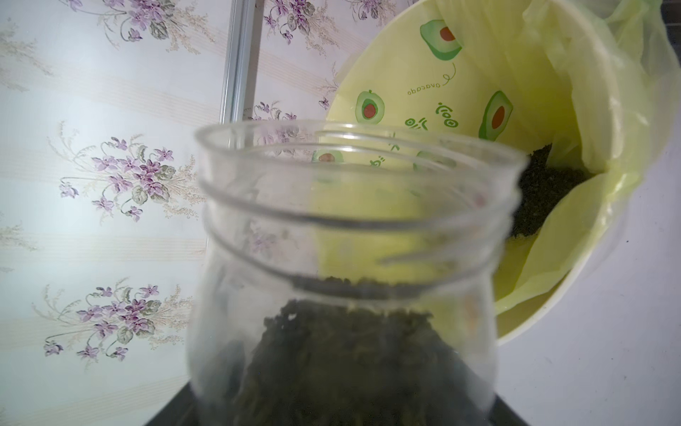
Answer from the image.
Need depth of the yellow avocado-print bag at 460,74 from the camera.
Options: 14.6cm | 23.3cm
23.3cm
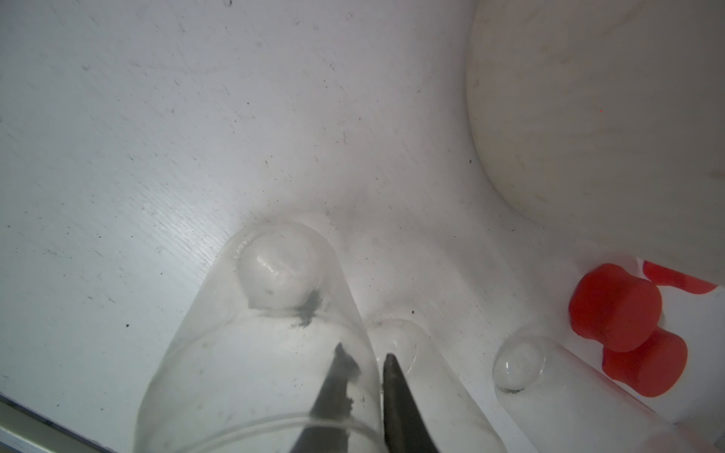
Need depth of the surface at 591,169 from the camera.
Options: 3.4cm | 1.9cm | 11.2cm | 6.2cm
11.2cm
